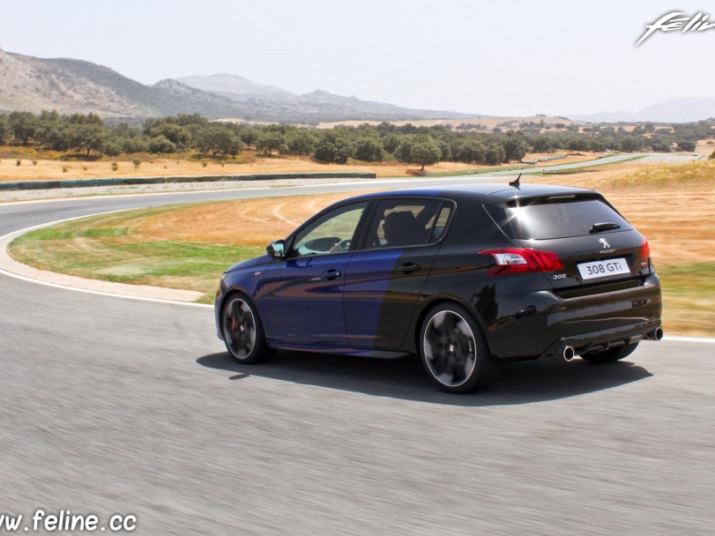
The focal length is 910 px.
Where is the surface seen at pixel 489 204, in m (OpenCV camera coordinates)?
(0.97, -0.46, 6.63)

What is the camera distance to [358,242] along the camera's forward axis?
7.41 metres

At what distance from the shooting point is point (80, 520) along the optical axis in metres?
4.48

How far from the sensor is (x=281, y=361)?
8476 millimetres

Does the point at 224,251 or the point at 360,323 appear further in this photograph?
the point at 224,251

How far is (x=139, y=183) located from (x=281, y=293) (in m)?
43.6

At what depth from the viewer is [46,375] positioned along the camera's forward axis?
8.04 metres

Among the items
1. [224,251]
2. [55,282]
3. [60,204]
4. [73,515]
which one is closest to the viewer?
[73,515]

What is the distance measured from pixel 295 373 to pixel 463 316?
6.60 feet

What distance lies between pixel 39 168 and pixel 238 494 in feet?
241

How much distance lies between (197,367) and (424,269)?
265cm

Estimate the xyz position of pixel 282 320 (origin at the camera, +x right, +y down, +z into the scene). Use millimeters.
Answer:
(-658, 461, 7960)

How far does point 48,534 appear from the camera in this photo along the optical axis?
4.34 metres

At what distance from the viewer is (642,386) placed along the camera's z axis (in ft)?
21.7

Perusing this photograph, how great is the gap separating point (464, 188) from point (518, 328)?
1369mm

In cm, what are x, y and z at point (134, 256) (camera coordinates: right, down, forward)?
(-481, -24, 1957)

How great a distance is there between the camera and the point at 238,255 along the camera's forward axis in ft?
64.7

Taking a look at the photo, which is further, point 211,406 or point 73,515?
point 211,406

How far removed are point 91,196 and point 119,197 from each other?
4.94ft

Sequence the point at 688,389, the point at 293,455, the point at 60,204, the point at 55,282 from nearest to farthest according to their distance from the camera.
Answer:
the point at 293,455, the point at 688,389, the point at 55,282, the point at 60,204

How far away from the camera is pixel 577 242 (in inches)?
255

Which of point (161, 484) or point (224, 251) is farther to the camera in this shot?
point (224, 251)

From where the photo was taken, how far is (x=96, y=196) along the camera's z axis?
1847 inches
